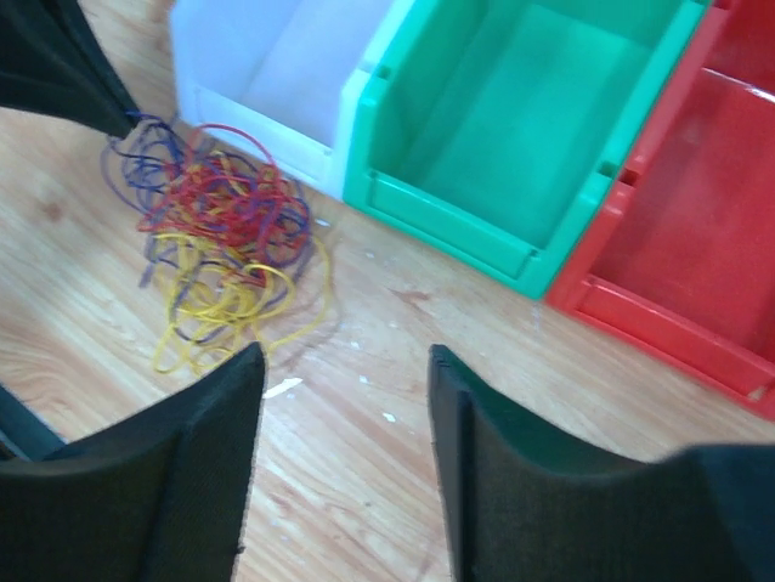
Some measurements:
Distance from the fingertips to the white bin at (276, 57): 27.3 centimetres.
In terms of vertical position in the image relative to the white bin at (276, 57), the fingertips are further down.
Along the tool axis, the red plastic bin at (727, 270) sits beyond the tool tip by 10.8 centimetres.
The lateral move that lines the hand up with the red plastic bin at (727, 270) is 19.9 centimetres right.
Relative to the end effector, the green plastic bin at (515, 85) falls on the right.
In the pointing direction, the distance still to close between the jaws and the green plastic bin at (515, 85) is 21.8 centimetres.
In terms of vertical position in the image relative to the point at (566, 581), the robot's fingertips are further up.
